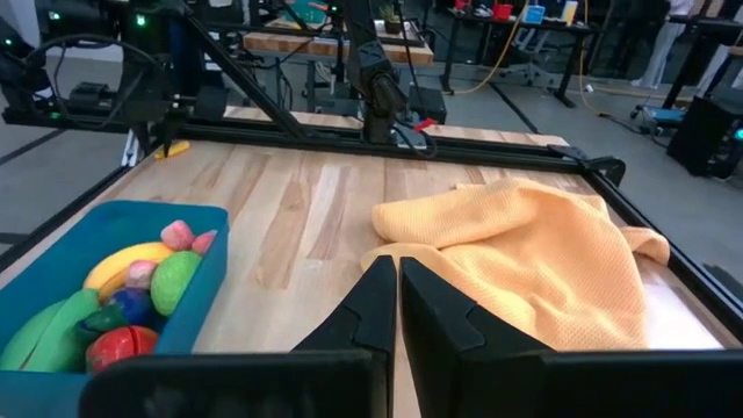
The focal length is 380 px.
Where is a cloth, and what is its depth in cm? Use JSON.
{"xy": [519, 239], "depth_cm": 43.3}
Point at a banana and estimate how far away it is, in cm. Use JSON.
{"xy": [107, 276], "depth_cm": 32.5}
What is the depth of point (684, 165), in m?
2.88
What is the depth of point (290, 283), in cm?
38.6
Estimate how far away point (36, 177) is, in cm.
210.7
